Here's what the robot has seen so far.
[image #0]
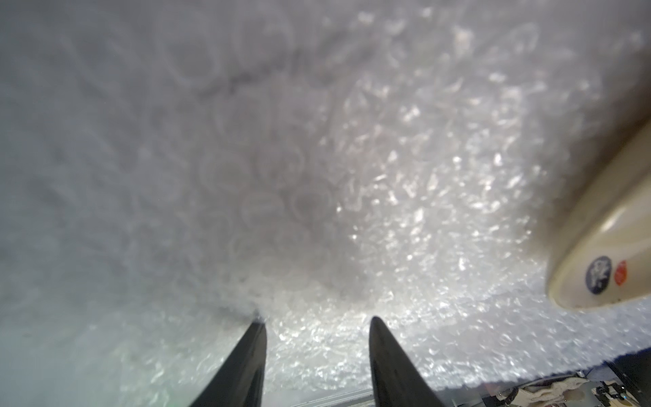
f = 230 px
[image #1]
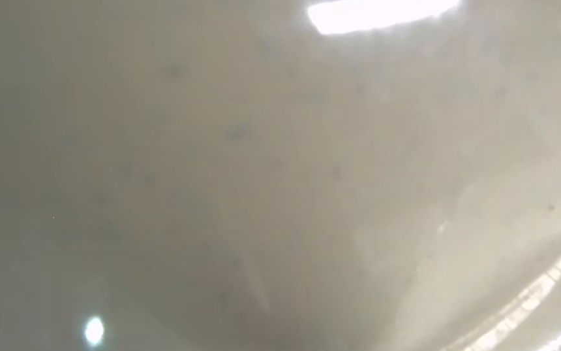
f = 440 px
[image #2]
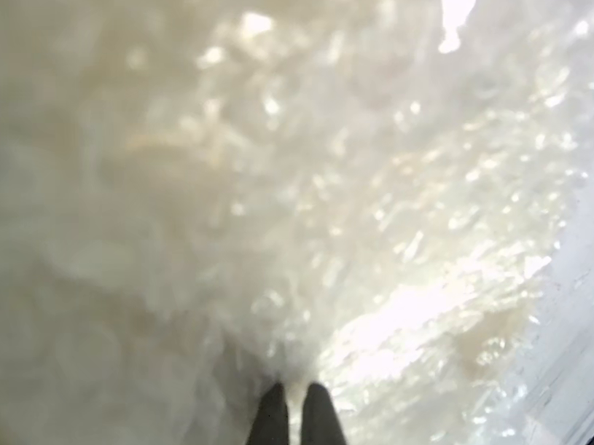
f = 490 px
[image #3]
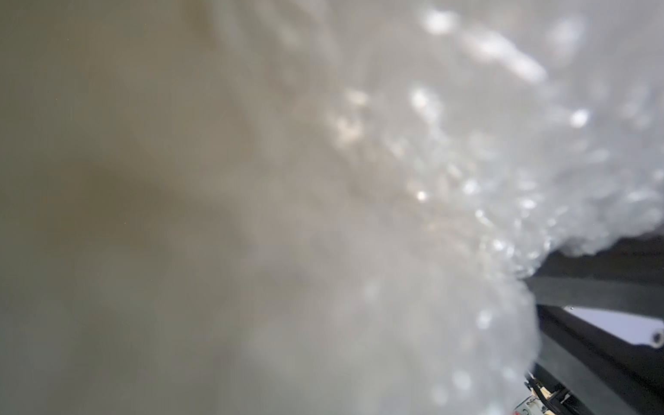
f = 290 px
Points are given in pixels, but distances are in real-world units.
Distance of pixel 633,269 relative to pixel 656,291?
About 0.6 centimetres.
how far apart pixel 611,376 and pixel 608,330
About 1.1 centimetres.
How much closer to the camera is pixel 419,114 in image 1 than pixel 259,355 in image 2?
3.5 centimetres.
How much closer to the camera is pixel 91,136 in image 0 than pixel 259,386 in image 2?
5.3 centimetres.
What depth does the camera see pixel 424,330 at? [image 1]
About 8.7 centimetres.
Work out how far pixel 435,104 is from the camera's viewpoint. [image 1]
About 5.4 centimetres.
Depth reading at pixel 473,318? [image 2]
About 13.0 centimetres.
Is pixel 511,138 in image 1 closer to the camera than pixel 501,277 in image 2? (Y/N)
Y.
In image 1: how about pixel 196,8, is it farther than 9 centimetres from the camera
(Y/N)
N.
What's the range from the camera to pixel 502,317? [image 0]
About 13.2 centimetres.
